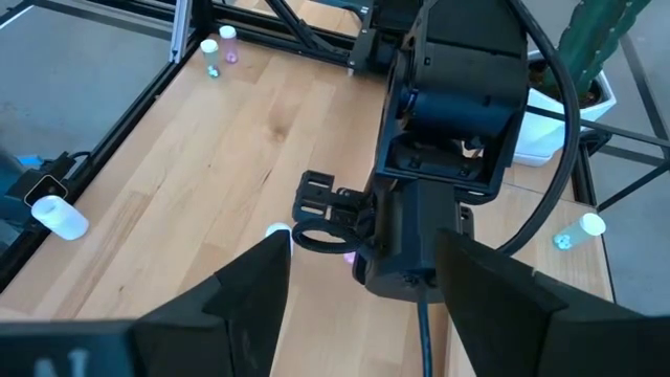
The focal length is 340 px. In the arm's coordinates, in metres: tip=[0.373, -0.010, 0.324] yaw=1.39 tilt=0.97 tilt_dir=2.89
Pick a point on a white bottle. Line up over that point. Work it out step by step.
White bottle: at (59, 216)
Where the gripper would land: (314, 369)
Error right in the picture ≈ -0.311 m
Error up in the picture ≈ 0.150 m
Picture right, in the arm's axes = (cos(yaw), sin(yaw)) = (cos(1.39), sin(1.39)) = (0.180, 0.984)
Picture up, in the arm's axes = (-sin(yaw), cos(yaw)) = (-0.984, 0.180)
Move = error right × picture right + error up × picture up = -0.311 × (0.180, 0.984) + 0.150 × (-0.984, 0.180) = (-0.204, -0.279) m
New position = tip + move = (0.373, -0.010) + (-0.204, -0.279) = (0.169, -0.289) m
Length of the move = √((-0.204)² + (-0.279)²) = 0.346 m
Already lined up (within 0.02 m)? 0.346 ≥ 0.02, so no
